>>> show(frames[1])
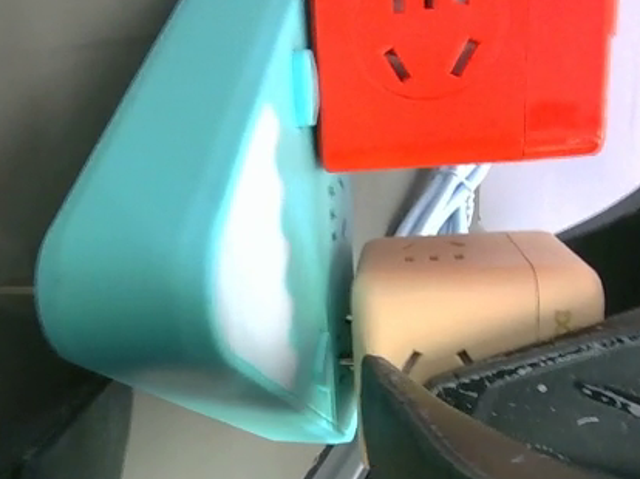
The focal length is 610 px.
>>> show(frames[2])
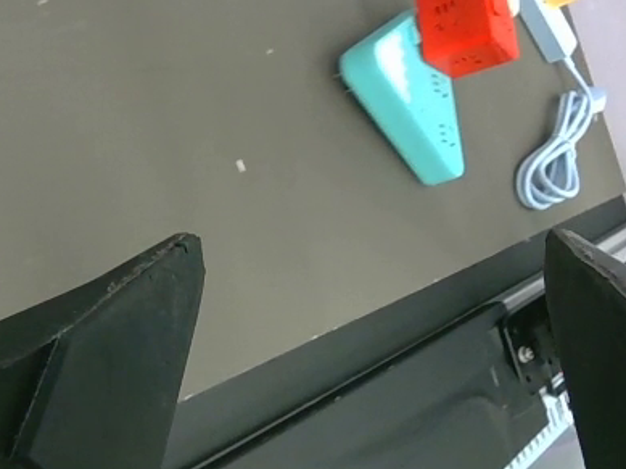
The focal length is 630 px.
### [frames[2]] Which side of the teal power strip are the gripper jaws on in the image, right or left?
Left.

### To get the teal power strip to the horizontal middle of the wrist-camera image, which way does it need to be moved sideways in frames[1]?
Right.

